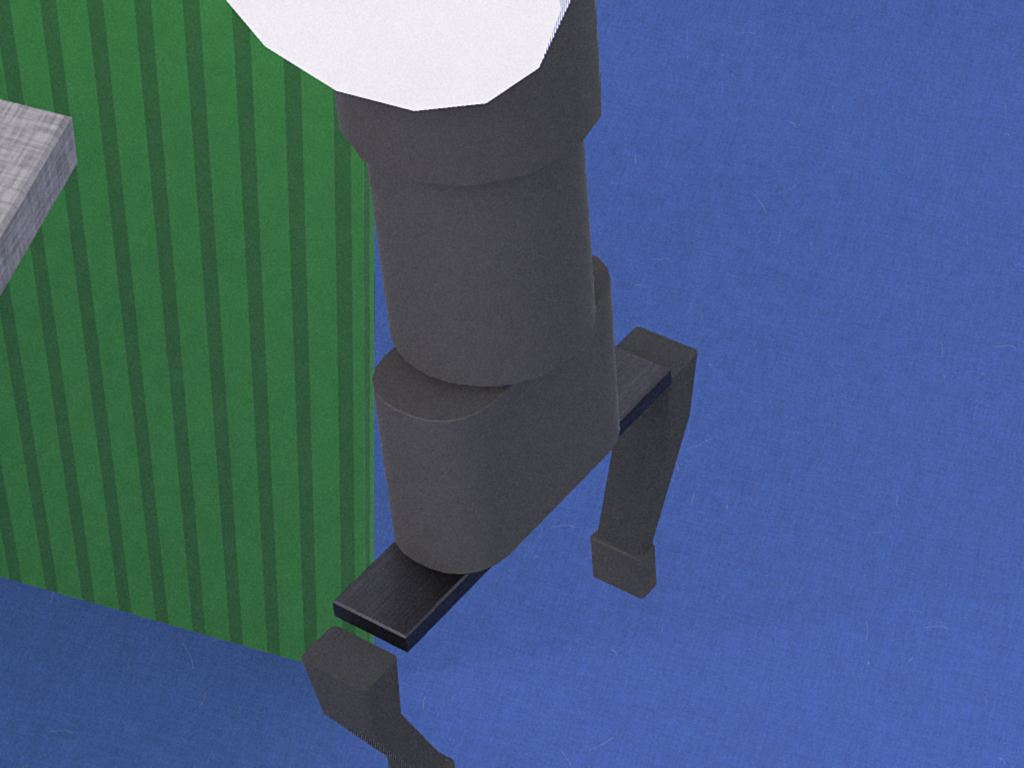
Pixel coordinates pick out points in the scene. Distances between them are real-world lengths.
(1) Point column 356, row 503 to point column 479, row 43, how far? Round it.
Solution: 1.24 metres
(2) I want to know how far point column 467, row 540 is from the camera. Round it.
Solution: 0.65 metres
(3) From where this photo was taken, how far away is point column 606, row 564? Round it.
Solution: 0.76 metres
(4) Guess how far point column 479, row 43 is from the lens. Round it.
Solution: 0.54 metres
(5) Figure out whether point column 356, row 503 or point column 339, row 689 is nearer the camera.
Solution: point column 339, row 689
